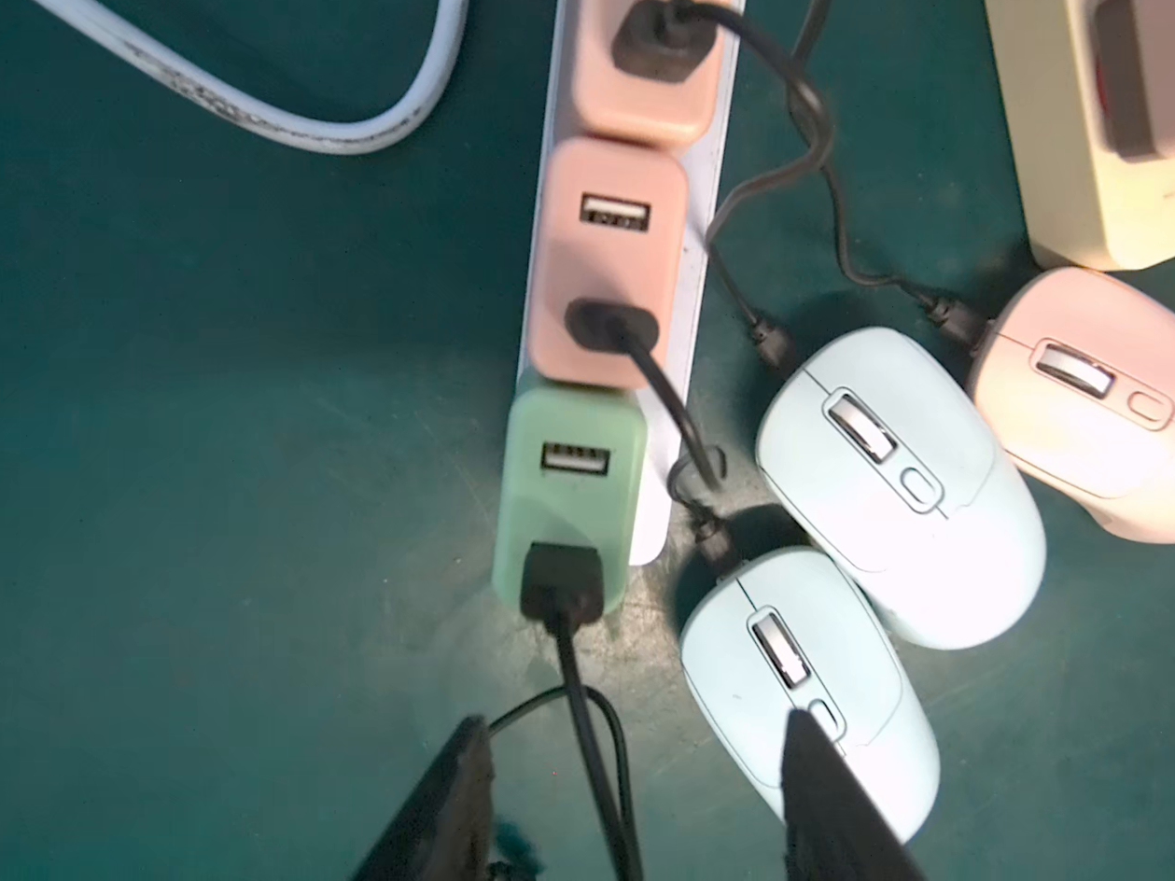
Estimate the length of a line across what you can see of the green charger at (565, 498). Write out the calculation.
Physical span ≈ 2.6 cm
Edges: (500, 492), (637, 506)
Span in the image = √((637 - 500)² + (506 - 492)²) = 138 px
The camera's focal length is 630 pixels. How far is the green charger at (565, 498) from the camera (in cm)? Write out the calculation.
Distance from the camera = focal length · physical span / span in the image = 630 · 2.6 / 138 = 11.9 cm
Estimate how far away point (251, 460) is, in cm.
17.9
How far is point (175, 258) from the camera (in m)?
0.17
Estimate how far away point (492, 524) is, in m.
0.19
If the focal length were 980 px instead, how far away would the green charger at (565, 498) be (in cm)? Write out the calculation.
Distance from the camera = focal length · physical span / span in the image = 980 · 2.6 / 138 = 18.5 cm
